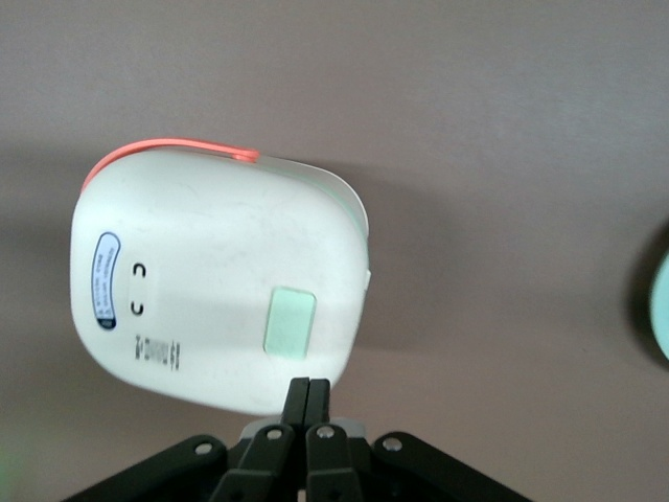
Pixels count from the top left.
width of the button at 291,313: 26 mm
